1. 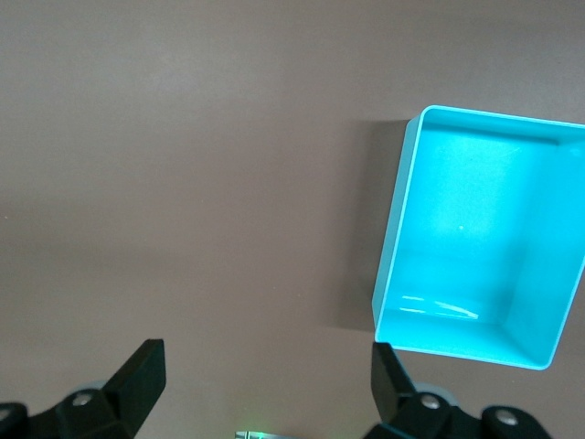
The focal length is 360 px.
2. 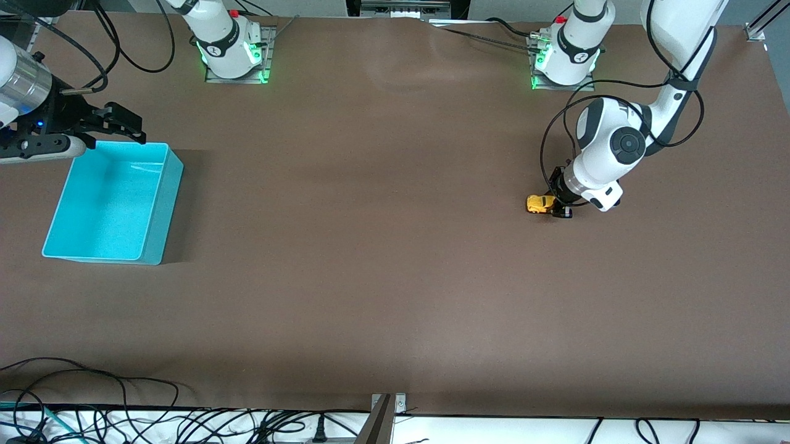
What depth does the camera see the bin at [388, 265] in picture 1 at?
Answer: 442 mm
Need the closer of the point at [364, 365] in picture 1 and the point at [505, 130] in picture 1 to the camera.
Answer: the point at [505, 130] in picture 1
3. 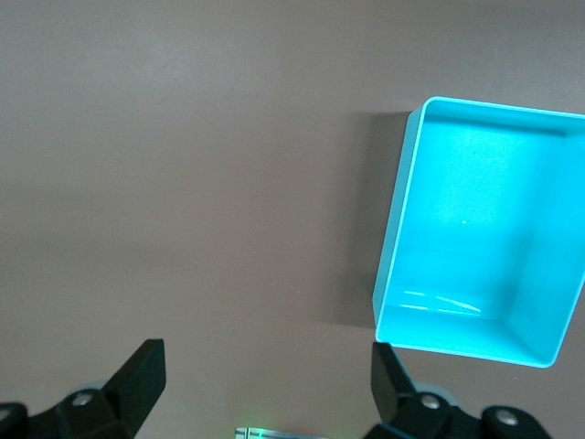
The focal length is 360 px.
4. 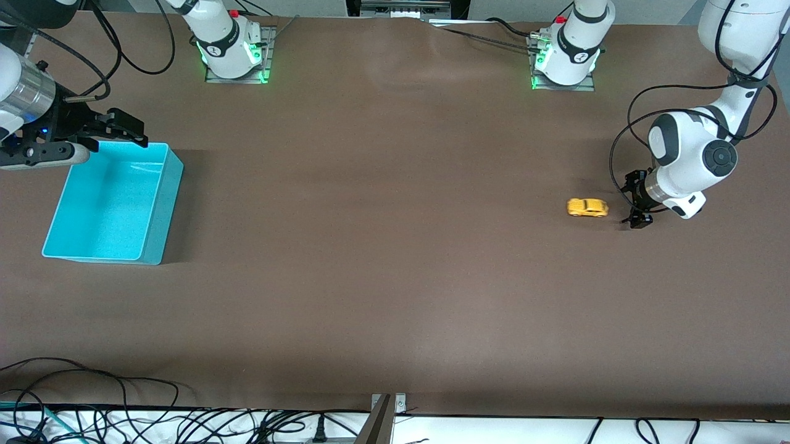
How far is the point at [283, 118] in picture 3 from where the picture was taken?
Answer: 503 mm
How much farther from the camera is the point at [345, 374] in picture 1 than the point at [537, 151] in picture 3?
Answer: 117 mm
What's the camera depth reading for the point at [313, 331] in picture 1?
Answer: 592 mm
